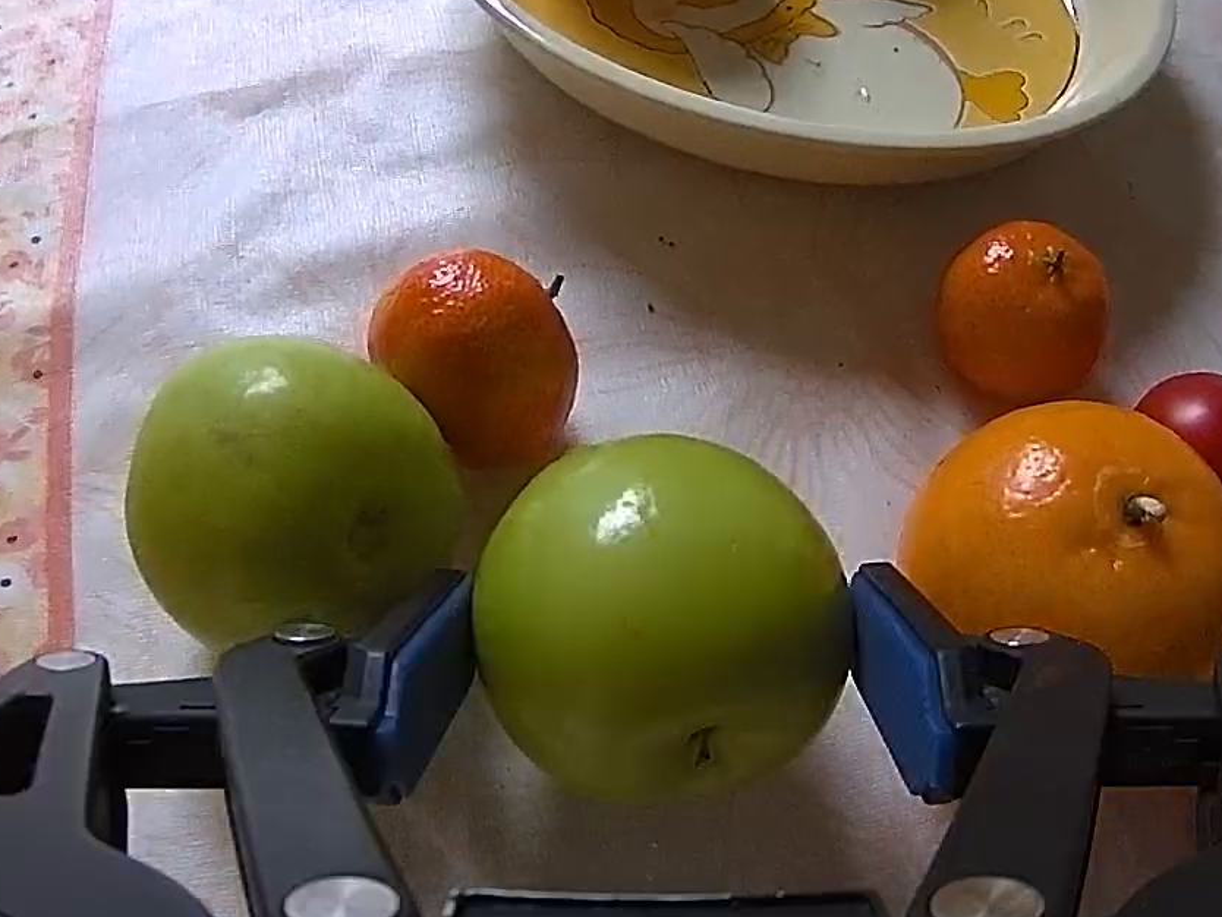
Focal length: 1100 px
| the green apple located at (661, 613) measured width (cm) | 5 |
